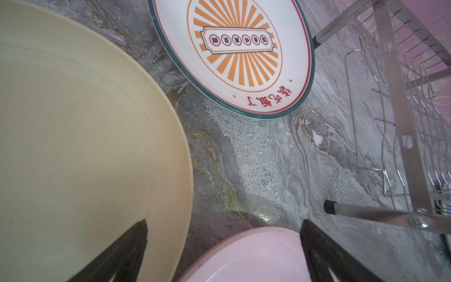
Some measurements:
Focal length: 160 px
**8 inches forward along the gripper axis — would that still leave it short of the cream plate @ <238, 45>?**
Nope.

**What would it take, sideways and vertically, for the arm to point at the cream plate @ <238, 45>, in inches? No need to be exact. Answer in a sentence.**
Slide 1 inch to the right and 4 inches up.

